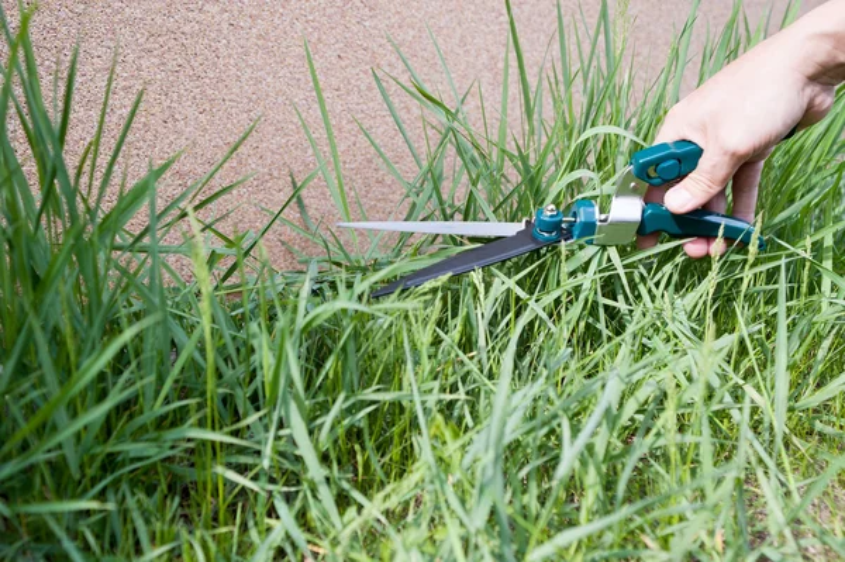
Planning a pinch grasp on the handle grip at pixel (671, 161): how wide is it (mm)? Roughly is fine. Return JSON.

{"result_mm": 29}

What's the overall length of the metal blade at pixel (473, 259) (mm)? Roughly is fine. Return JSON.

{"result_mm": 154}

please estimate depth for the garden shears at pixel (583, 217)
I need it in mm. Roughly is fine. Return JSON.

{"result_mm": 958}

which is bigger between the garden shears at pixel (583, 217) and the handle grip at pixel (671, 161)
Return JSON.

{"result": "garden shears"}

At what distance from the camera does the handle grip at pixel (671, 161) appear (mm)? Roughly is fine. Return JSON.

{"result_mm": 963}

